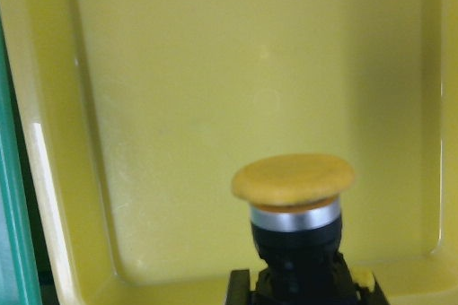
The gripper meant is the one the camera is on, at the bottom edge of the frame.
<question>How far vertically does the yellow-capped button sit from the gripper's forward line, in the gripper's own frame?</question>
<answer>Up 0.049 m</answer>
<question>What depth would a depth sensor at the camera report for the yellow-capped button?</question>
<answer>0.133 m</answer>
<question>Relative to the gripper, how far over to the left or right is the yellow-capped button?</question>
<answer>Left 0.006 m</answer>
